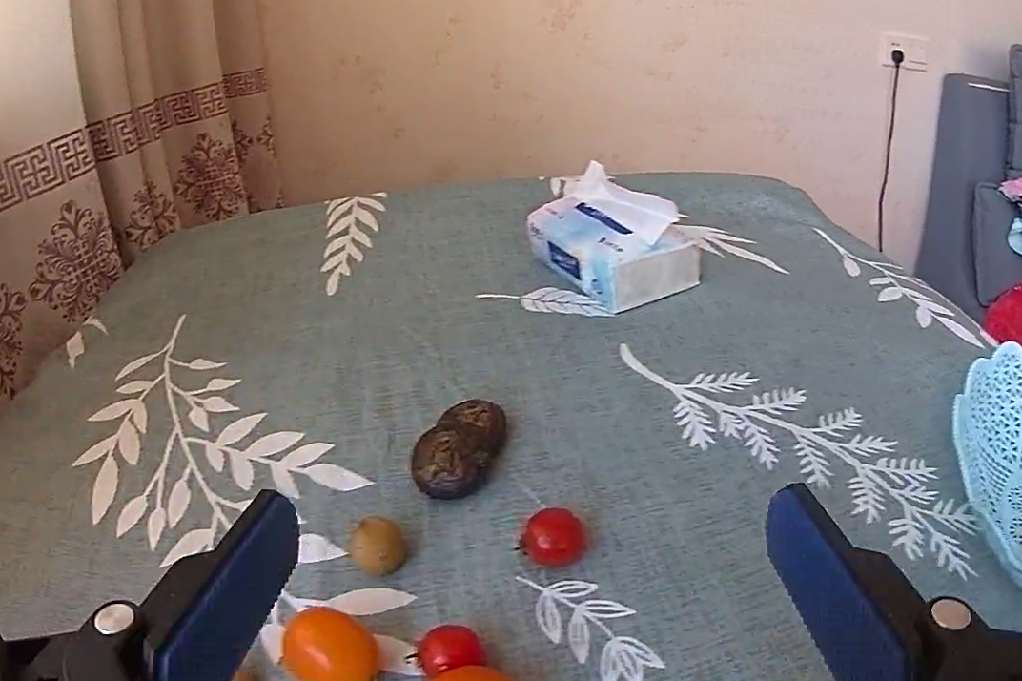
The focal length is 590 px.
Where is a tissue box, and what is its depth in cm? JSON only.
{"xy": [624, 270], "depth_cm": 43.3}
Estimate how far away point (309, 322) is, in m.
0.45
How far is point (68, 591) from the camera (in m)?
0.22
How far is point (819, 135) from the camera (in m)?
1.29
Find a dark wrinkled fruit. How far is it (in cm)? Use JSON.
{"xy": [450, 464], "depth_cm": 29.0}
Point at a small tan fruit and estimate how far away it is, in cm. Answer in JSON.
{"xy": [376, 546], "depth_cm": 25.0}
